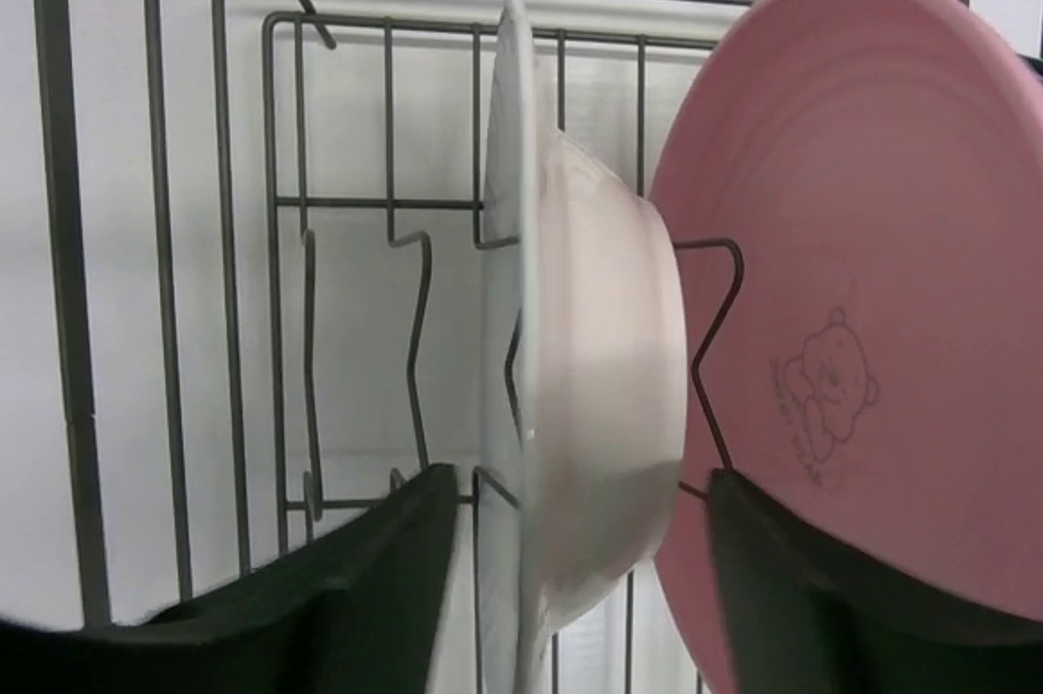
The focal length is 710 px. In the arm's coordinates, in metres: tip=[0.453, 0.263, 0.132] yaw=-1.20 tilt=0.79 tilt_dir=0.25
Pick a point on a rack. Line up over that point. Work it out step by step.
Rack: pixel (78, 418)
Where the gripper would land: (575, 483)
Offset right in the image ≈ -0.115 m
Offset up in the image ≈ 0.013 m
Image right, in the arm's axes = (cos(yaw), sin(yaw)) = (cos(-1.20), sin(-1.20)) = (0.362, -0.932)
Image up, in the arm's axes = (-sin(yaw), cos(yaw)) = (0.932, 0.362)
Move = offset right × image right + offset up × image up = -0.115 × (0.362, -0.932) + 0.013 × (0.932, 0.362) = (-0.030, 0.112) m
New position = tip + move = (0.453, 0.263) + (-0.030, 0.112) = (0.423, 0.375) m
Distance to move = √((-0.030)² + 0.112²) = 0.116 m
Already lined up (within 0.02 m)? 0.116 ≥ 0.02, so no
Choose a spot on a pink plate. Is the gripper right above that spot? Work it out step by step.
Pink plate: pixel (921, 364)
Where the gripper would land: (575, 483)
Offset right in the image ≈ 0.075 m
Offset up in the image ≈ 0.024 m
Image right, in the arm's axes = (cos(yaw), sin(yaw)) = (cos(-1.20), sin(-1.20)) = (0.362, -0.932)
Image up, in the arm's axes = (-sin(yaw), cos(yaw)) = (0.932, 0.362)
Move = offset right × image right + offset up × image up = 0.075 × (0.362, -0.932) + 0.024 × (0.932, 0.362) = (0.050, -0.061) m
New position = tip + move = (0.453, 0.263) + (0.050, -0.061) = (0.503, 0.202) m
Distance to move = √(0.050² + (-0.061)²) = 0.079 m
Lined up (within 0.02 m)? 0.079 ≥ 0.02, so no
